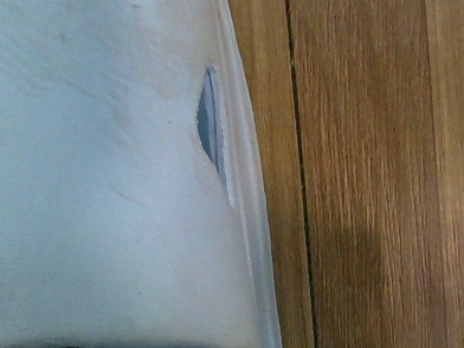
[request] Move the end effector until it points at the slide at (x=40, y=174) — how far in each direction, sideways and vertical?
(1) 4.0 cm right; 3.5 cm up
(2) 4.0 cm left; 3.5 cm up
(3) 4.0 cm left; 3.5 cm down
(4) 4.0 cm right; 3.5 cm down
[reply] 2
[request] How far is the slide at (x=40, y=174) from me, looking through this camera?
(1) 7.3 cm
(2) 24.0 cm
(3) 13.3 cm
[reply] 1
